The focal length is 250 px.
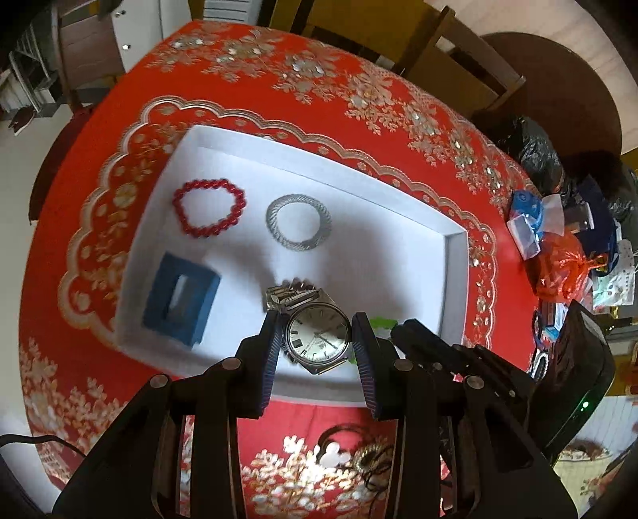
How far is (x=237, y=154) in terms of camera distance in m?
0.221

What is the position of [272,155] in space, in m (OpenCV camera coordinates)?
(-0.042, -0.102, 0.221)

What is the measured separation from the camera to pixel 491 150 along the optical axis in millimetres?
425

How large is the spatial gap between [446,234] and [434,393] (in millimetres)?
281

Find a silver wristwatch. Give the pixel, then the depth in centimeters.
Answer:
[315,337], 12.2 centimeters

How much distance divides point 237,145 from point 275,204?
0.230 feet

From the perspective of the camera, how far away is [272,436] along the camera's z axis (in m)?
0.190

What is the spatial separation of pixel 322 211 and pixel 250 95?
7.03 inches

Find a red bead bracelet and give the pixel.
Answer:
[209,214]

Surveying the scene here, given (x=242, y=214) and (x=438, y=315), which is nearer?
(x=242, y=214)

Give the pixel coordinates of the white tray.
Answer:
[455,276]

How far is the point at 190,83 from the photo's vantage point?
22.3cm

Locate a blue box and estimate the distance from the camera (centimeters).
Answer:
[180,308], 17.0 centimeters

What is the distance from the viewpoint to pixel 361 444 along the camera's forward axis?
0.702 feet

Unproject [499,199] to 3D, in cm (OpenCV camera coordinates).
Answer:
(37.4, -12.7, 38.7)

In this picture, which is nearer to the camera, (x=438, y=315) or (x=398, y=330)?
(x=398, y=330)

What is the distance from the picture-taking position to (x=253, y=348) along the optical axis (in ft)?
0.288

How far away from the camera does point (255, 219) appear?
0.721 ft

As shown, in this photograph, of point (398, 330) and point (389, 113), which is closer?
point (398, 330)

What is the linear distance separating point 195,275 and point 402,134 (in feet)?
1.084

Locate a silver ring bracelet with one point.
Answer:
(299, 222)

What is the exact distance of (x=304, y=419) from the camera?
0.203m

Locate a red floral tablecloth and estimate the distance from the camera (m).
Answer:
(359, 104), 0.299 m
